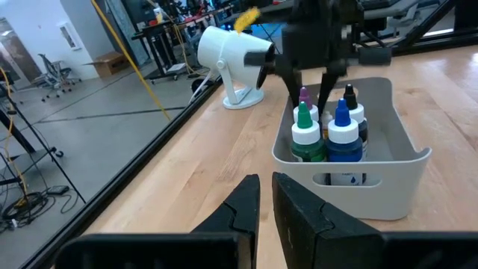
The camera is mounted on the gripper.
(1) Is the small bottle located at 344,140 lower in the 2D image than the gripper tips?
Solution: no
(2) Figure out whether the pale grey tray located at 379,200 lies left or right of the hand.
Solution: right
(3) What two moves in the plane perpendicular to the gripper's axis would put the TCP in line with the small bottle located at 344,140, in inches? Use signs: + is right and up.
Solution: 3.5, -1.1
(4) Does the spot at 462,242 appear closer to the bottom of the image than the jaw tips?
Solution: yes
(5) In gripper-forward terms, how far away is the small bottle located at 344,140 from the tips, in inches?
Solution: 4.7
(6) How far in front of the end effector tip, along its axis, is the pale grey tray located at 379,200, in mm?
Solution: 100
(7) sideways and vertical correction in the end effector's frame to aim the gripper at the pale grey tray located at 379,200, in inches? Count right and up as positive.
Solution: 4.8, -3.2
